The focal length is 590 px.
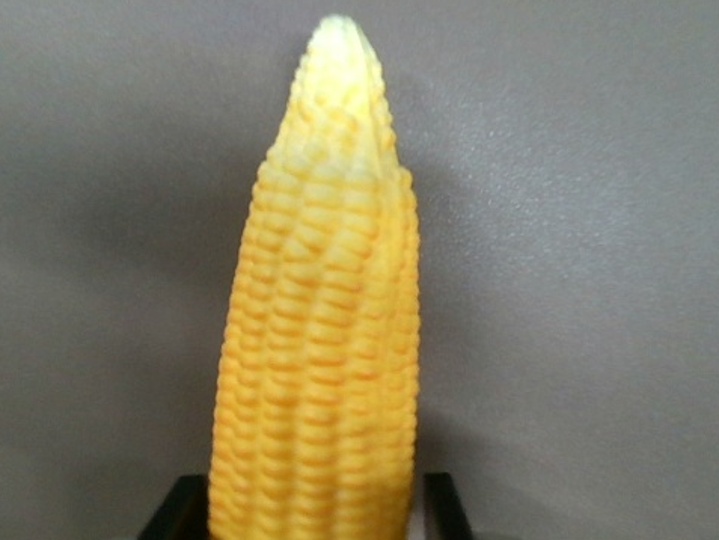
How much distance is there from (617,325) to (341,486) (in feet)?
0.27

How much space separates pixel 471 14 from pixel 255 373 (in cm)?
9.9

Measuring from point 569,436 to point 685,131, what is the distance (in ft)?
0.27

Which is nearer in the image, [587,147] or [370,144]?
[370,144]

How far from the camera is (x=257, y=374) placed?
121 millimetres

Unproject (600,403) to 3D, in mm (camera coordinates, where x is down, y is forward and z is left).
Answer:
(36, 154, -64)

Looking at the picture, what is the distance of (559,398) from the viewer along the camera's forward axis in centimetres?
15.4

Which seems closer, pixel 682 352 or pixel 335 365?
pixel 335 365

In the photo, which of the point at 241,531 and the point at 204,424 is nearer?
the point at 241,531

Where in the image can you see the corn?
(321,329)

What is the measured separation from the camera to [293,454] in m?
0.12

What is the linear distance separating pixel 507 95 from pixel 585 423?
0.09m

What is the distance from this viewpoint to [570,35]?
14.3cm

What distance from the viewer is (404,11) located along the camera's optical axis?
14.3cm

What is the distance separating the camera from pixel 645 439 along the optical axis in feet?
0.51

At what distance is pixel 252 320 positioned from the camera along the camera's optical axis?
0.12 m

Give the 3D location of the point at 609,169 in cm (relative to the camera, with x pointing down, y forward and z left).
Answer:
(-2.5, 14.7, -6.3)

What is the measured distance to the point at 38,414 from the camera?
0.519 ft
